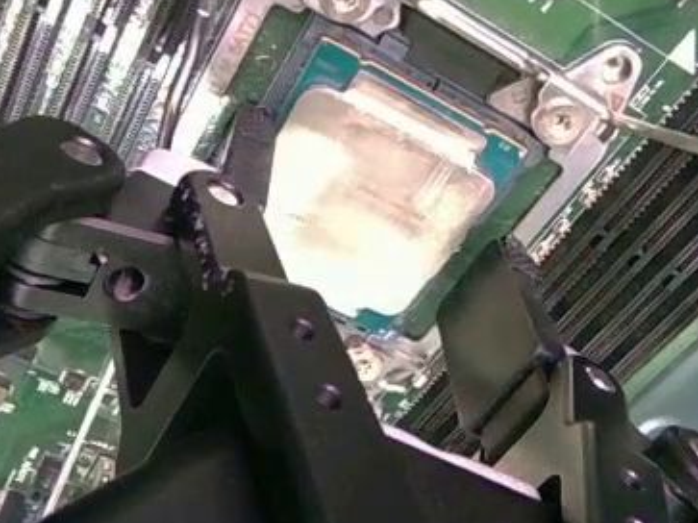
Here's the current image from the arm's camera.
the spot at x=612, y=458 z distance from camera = 9.6 centimeters
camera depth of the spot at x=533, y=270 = 14.7 centimeters
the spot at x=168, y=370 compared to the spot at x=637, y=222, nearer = The spot at x=168, y=370
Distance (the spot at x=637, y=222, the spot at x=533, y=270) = 3.0 centimeters
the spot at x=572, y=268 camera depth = 16.6 centimeters
